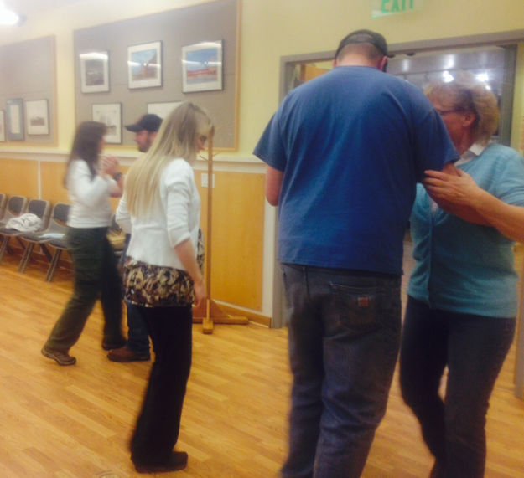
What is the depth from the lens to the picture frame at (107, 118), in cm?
540.2
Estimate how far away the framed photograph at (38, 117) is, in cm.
628.1
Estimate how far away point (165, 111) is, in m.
4.902
